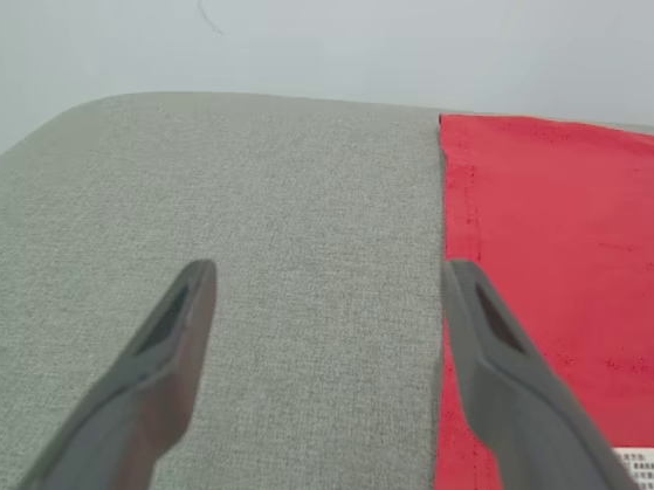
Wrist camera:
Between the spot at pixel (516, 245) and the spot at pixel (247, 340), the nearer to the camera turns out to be the spot at pixel (247, 340).
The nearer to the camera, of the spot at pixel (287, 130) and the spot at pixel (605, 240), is the spot at pixel (605, 240).
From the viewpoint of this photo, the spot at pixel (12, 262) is 286mm away.
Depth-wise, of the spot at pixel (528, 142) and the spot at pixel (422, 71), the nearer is the spot at pixel (528, 142).
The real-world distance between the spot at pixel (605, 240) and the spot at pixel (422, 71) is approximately 364mm.
